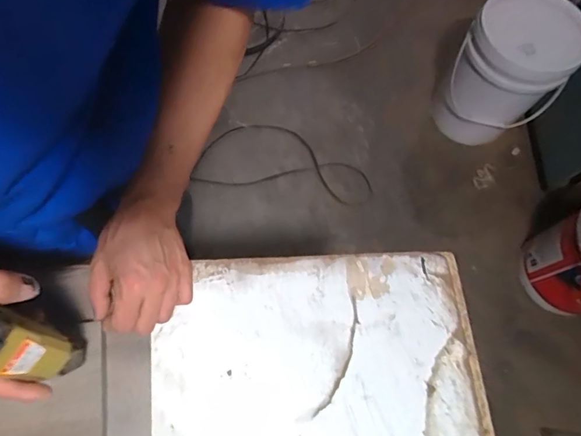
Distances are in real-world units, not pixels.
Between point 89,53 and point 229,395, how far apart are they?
331 mm

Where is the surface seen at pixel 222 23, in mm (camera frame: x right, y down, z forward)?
(-56, -157, 355)

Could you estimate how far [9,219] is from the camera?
1.182 ft

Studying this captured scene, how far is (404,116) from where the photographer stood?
4.957 ft

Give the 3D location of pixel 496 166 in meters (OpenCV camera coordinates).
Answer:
(0.663, -0.165, 1.504)

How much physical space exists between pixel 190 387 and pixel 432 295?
28.0 centimetres

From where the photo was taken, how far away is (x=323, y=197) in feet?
4.648

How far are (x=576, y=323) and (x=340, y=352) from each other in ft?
3.622

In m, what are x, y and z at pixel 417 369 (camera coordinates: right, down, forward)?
(0.130, 0.159, 0.463)

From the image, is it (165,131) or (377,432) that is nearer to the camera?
(165,131)

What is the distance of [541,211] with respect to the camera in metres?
1.545

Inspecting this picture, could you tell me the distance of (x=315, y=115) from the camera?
5.056 ft

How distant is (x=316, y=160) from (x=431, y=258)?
969 mm

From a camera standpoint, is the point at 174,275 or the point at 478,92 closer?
the point at 174,275

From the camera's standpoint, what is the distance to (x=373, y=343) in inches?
18.33

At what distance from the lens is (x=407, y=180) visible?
4.601 feet

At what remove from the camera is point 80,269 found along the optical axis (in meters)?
0.446

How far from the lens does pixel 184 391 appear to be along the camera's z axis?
16.65 inches

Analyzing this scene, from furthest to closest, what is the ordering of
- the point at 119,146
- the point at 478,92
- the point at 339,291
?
the point at 478,92
the point at 339,291
the point at 119,146

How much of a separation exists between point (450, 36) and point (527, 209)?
70.4 cm

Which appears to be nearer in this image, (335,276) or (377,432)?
(377,432)

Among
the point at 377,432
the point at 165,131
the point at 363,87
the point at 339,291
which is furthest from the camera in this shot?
the point at 363,87

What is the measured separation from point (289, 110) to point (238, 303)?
3.791 feet
